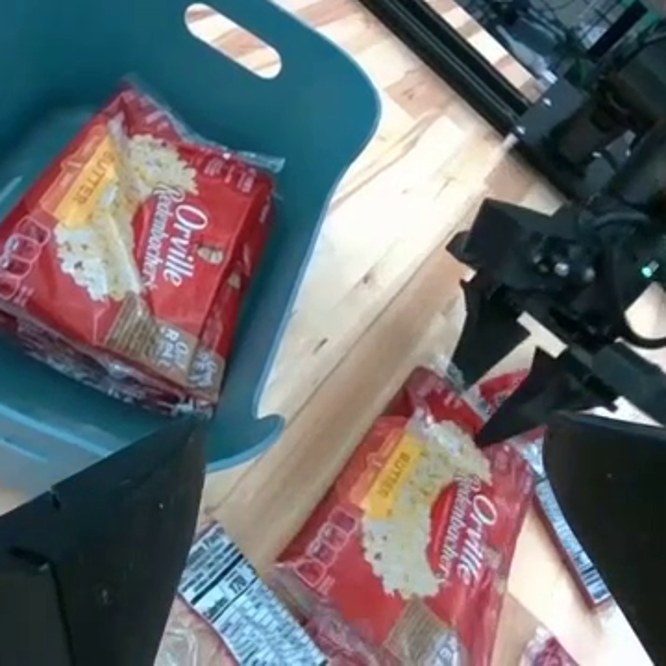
### Need depth of the popcorn bag at pixel 110,271 from the camera. Reply in plain English.
The popcorn bag at pixel 110,271 sits about 28.1cm away.

### How wide is the popcorn bag at pixel 110,271, so I know how far to open the claw? Reply in plain English.
11.6cm wide.

